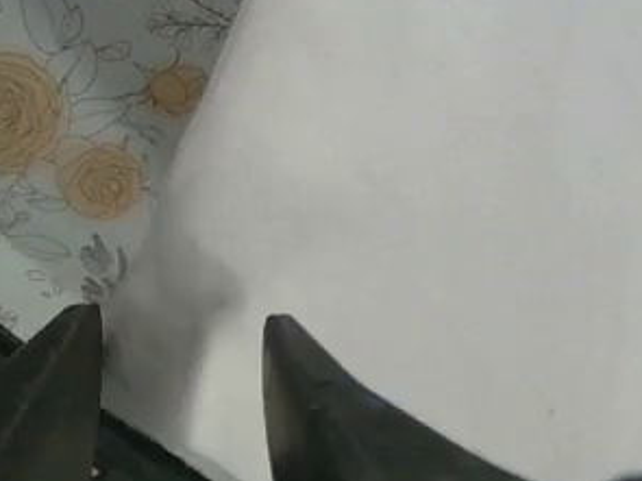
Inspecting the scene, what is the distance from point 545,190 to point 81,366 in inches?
10.13

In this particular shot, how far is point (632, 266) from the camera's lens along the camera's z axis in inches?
15.44

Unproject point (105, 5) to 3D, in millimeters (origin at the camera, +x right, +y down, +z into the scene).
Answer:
(-64, -70, 247)

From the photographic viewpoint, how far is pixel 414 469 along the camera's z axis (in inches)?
3.27

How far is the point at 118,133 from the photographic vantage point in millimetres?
268

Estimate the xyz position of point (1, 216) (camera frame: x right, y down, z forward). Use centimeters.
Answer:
(-10.3, -0.8, 26.5)

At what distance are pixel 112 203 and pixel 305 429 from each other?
0.195 m

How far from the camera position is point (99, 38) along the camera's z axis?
25.1cm

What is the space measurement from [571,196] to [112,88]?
0.191 metres

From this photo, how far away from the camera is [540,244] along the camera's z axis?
1.192ft

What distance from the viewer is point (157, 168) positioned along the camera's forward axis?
0.280 m

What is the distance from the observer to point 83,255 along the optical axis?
284 mm

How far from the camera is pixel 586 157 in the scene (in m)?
0.349

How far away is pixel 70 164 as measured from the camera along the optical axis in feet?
0.874

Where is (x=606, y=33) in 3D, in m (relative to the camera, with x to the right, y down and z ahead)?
(0.101, -0.074, 0.323)
